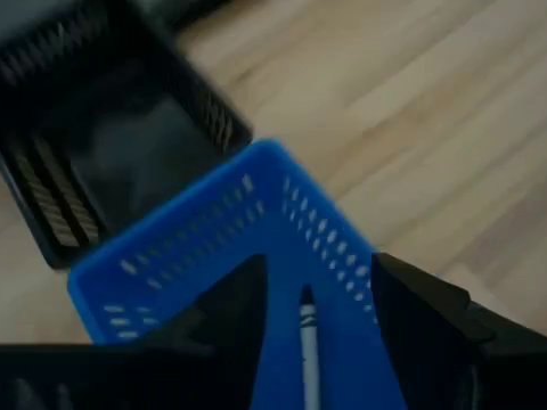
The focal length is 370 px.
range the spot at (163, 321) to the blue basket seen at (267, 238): 73 mm
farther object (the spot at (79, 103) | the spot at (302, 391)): the spot at (79, 103)
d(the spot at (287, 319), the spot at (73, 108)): 209 mm
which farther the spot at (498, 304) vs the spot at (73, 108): the spot at (73, 108)
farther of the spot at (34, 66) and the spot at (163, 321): the spot at (34, 66)
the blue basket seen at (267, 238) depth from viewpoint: 216 mm
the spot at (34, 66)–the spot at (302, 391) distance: 253 mm
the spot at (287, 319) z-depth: 200 mm
